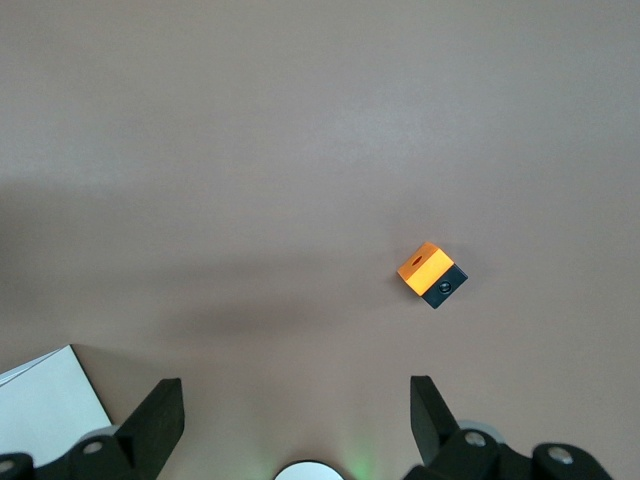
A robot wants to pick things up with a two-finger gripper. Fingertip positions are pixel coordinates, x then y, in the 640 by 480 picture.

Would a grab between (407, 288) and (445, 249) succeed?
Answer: Yes

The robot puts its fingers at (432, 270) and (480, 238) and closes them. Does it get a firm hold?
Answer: No

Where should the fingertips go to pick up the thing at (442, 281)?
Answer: [[407, 289], [458, 261]]

